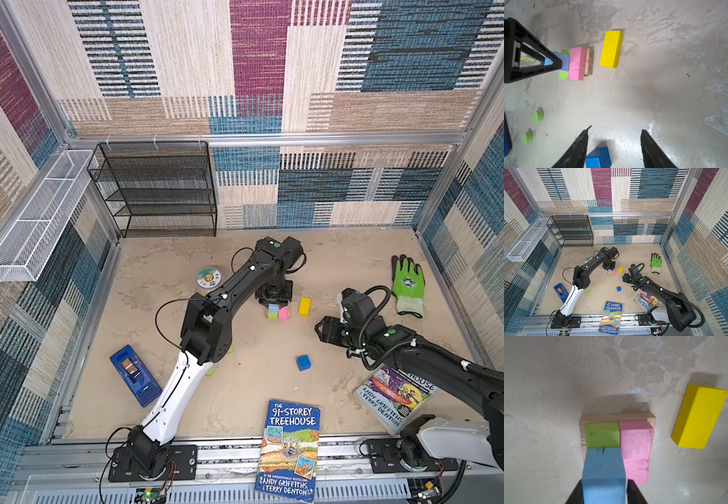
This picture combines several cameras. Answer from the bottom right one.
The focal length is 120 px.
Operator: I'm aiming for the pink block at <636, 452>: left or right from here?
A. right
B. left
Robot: A. right
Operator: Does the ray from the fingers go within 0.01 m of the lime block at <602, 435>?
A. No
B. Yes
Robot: A. No
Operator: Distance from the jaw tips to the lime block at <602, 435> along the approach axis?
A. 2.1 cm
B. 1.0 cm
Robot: A. 2.1 cm
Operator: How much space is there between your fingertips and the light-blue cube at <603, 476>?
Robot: 1.4 cm
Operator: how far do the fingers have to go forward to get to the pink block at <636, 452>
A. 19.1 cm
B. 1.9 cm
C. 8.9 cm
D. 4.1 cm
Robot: B. 1.9 cm
